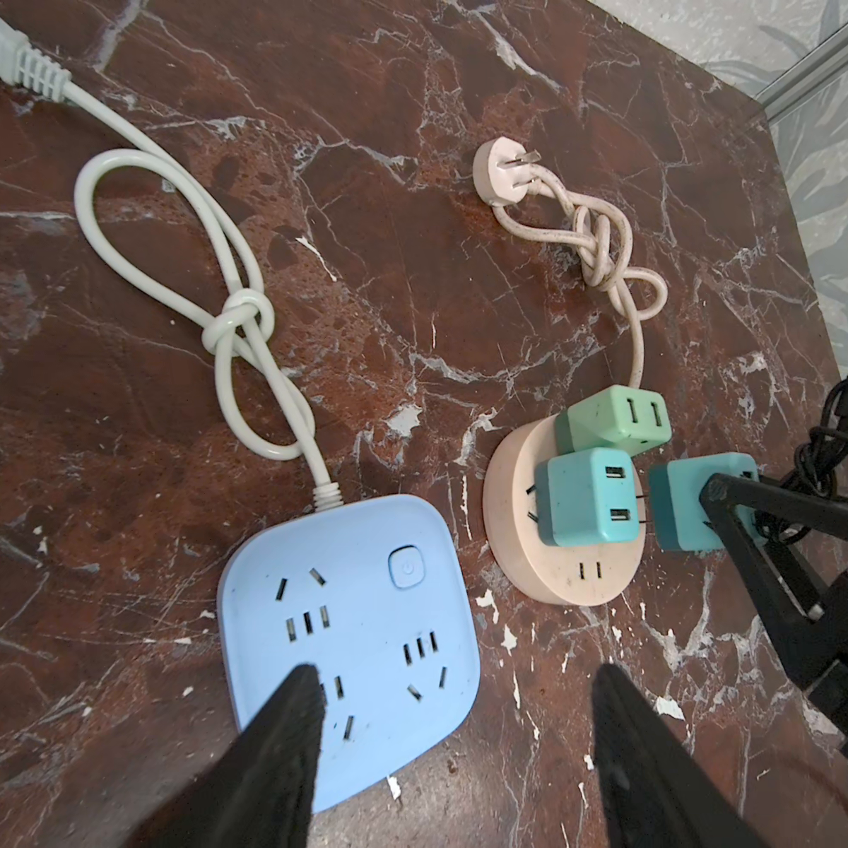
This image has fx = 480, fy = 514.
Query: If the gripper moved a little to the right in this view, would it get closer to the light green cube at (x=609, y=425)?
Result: Yes.
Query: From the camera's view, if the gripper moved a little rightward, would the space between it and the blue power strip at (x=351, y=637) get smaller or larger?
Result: Larger.
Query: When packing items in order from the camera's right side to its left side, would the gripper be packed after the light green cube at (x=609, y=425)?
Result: Yes.
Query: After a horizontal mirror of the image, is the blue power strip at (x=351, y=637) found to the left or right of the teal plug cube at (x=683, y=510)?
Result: Right.
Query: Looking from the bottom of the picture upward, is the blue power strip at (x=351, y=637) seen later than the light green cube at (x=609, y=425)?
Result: No.
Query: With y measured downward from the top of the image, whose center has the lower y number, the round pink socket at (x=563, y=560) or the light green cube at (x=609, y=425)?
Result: The light green cube.
